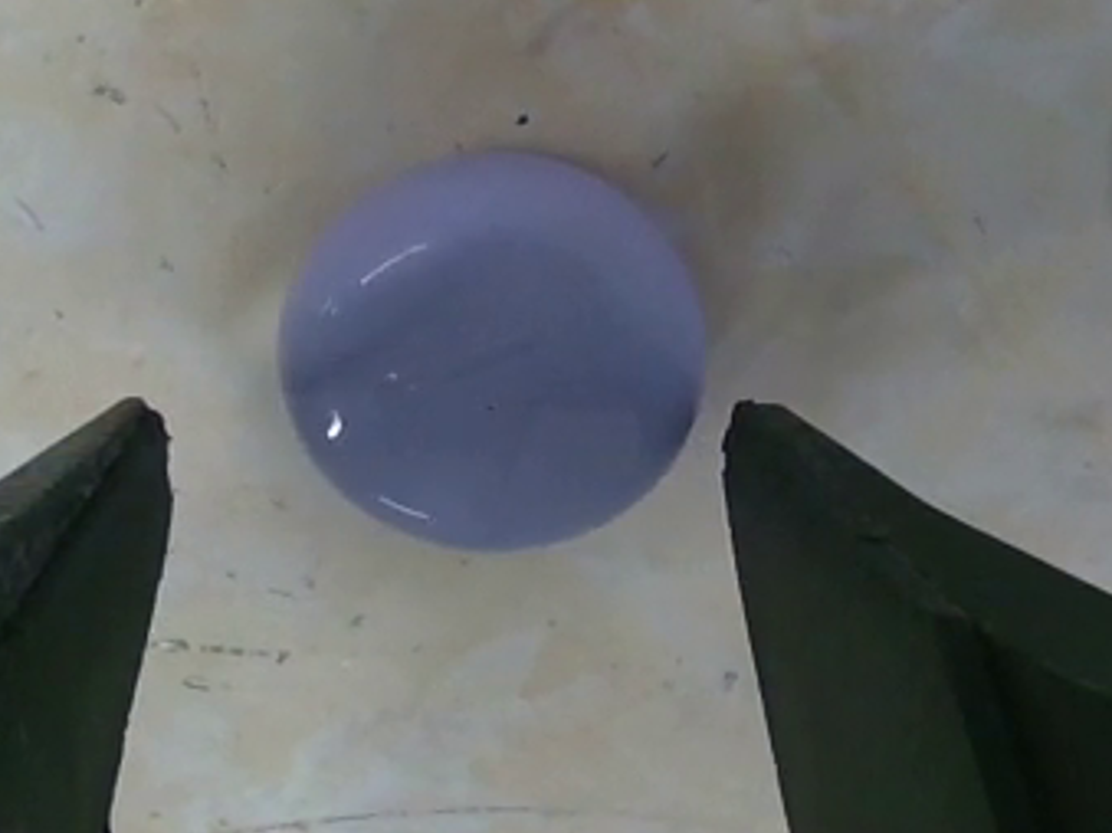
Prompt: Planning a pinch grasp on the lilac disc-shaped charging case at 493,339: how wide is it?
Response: Maybe 48 mm.

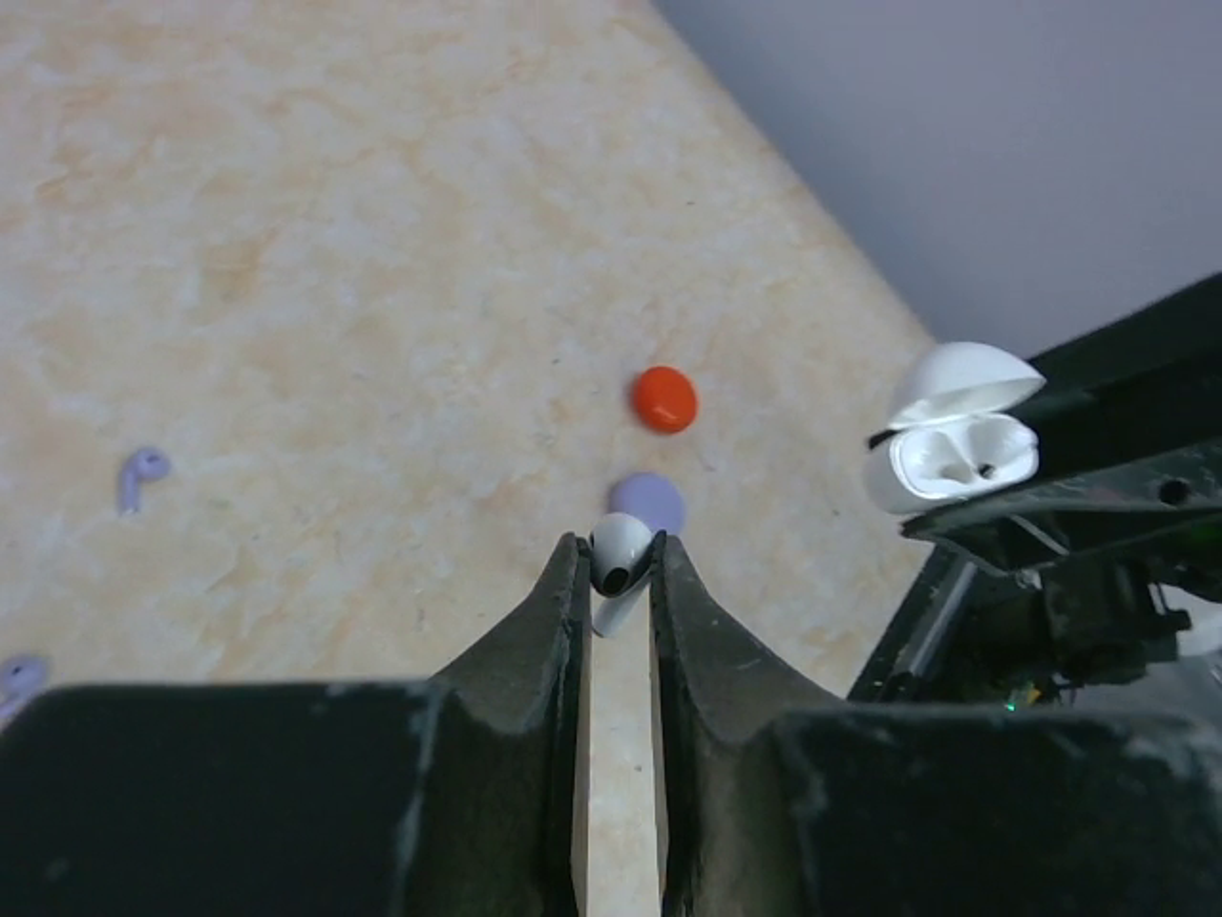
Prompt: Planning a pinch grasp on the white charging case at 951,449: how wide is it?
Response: Maybe 41 mm.

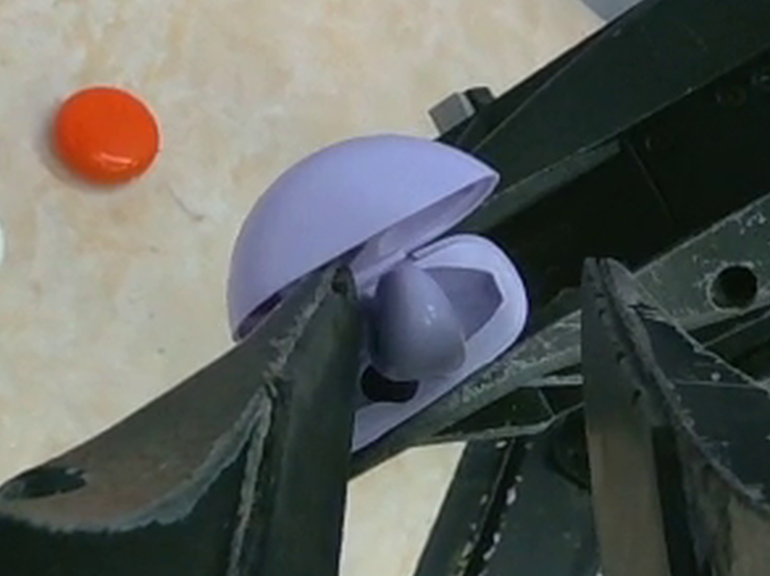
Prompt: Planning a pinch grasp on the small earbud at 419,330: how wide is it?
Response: Maybe 13 mm.

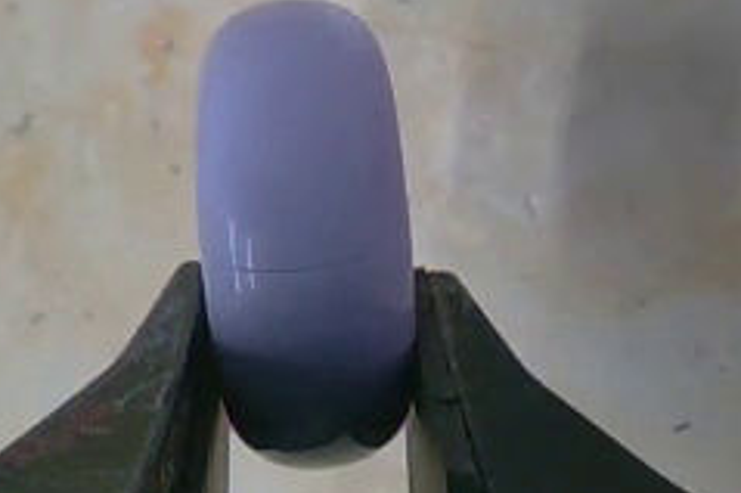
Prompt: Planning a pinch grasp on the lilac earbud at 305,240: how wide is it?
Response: Maybe 19 mm.

